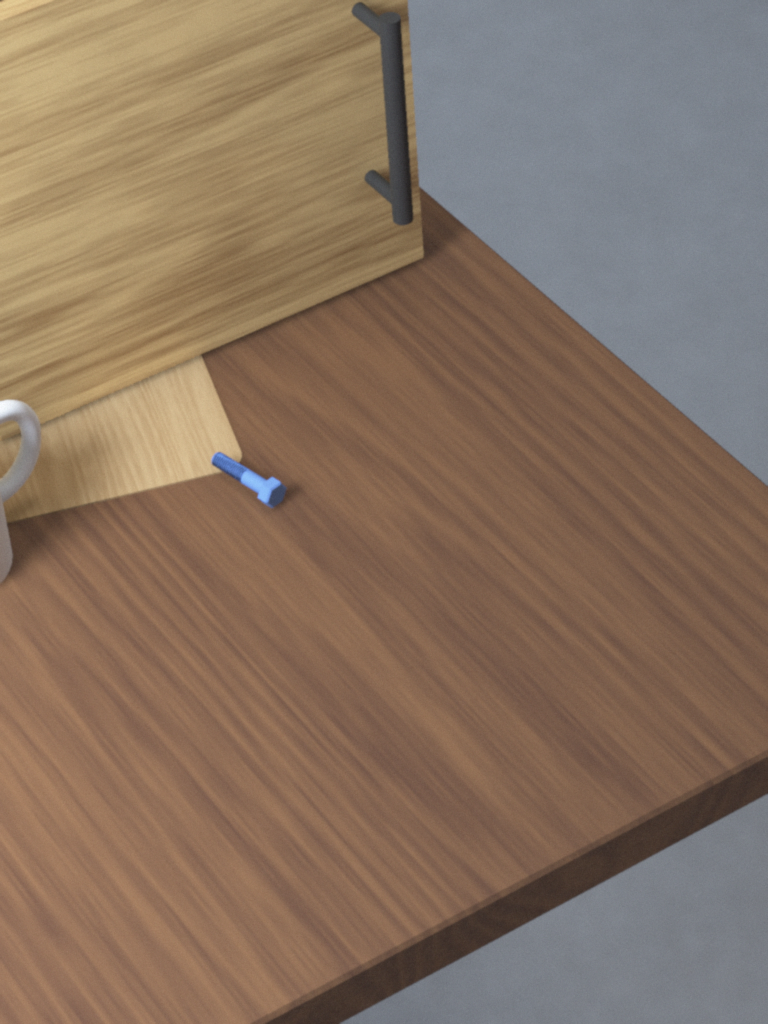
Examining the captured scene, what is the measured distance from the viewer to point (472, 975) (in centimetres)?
239.4

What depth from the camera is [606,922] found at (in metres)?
2.426

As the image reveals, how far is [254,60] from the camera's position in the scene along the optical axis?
58.56 inches

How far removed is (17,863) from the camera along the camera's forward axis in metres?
1.322

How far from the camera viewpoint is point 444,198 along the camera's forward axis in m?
3.180

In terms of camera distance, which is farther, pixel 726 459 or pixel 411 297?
pixel 411 297

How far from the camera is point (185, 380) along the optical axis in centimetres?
156.6

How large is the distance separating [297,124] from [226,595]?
0.826 feet

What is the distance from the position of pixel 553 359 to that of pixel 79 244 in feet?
0.834

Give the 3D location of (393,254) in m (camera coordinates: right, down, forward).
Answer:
(0.005, -0.138, 1.614)

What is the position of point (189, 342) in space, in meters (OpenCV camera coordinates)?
(-0.101, -0.088, 1.567)

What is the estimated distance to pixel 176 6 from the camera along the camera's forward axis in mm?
1443

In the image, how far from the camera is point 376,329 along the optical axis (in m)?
1.590

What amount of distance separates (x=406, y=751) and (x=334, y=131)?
35.5 centimetres

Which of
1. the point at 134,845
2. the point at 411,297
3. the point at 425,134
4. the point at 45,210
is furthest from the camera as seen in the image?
the point at 425,134

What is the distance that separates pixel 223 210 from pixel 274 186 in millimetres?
30

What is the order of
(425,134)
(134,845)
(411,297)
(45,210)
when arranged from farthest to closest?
(425,134) > (411,297) > (45,210) > (134,845)

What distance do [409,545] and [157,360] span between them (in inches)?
7.44

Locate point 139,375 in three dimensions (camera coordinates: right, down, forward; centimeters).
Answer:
(-12.6, -7.1, 156.1)

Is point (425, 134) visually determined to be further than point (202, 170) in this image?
Yes

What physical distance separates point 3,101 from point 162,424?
20.3 cm

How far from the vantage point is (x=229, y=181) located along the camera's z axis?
1522 millimetres
